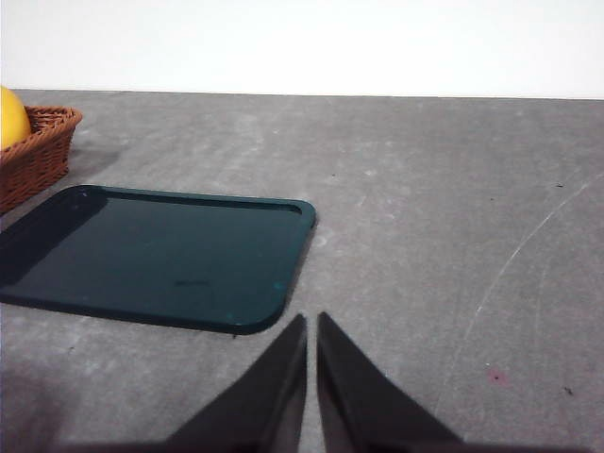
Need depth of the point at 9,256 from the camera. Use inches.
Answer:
Approx. 14.1 inches
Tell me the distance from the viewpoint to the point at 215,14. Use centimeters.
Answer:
Approx. 66.7 centimeters
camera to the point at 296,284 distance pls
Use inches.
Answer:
Approx. 12.5 inches
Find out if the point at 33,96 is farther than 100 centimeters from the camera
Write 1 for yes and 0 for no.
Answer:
0
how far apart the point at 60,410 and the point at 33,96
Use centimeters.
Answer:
Approx. 70.7 centimeters
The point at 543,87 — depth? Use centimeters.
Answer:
Approx. 63.7 centimeters
